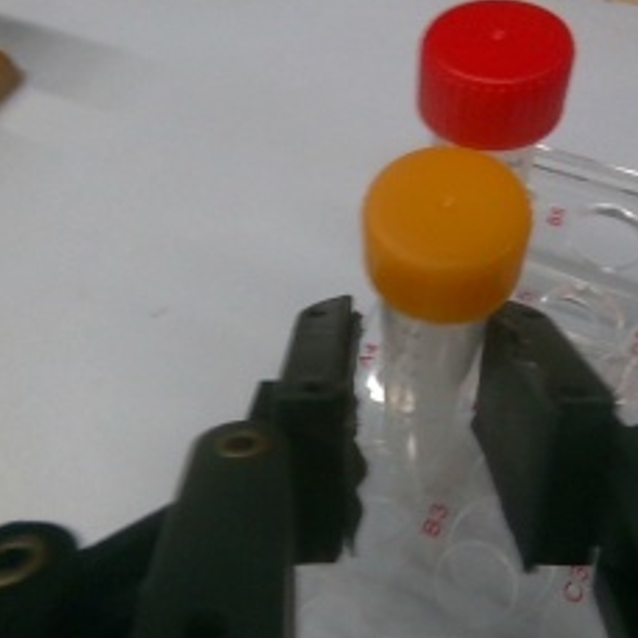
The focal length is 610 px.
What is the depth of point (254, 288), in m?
0.215
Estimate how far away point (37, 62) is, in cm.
29.0
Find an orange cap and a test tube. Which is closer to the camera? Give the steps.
Orange cap: at (447, 213), depth ≈ 5.9 cm
Test tube: at (497, 45), depth ≈ 7.9 cm
Depths: 5.9 < 7.9
Closer to the camera: orange cap
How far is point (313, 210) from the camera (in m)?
0.232
